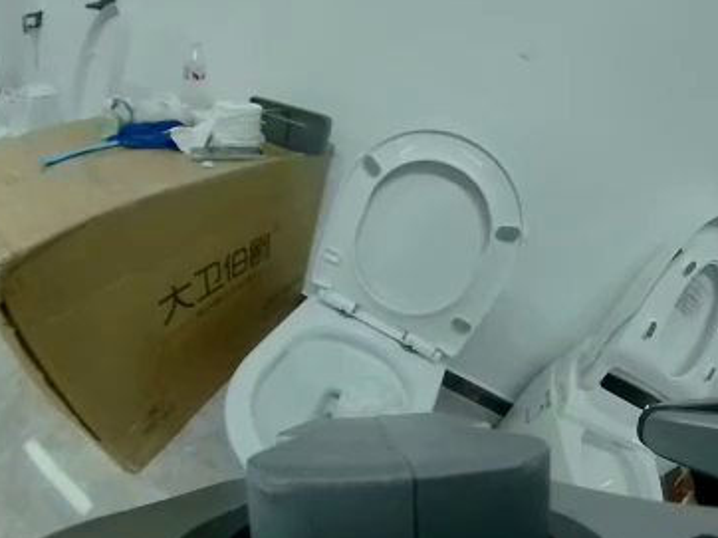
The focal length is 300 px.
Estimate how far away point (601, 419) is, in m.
0.654
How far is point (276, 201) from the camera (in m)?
0.682
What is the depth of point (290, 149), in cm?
70.3
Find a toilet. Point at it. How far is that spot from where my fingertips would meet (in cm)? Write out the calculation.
Where the fingertips would meet: at (407, 450), depth ~ 11.0 cm
Toilet: at (419, 241), depth ~ 56.0 cm
Forward = object depth - fingertip depth = 56.0 - 11.0 = 45.0 cm
Right of the fingertips ~ 5.4 cm
Down from the fingertips ~ -18.9 cm
Distance = sqrt(forward**2 + right**2 + down**2) = sqrt(45.0**2 + 5.4**2 + (-18.9)**2) = 49.1 cm
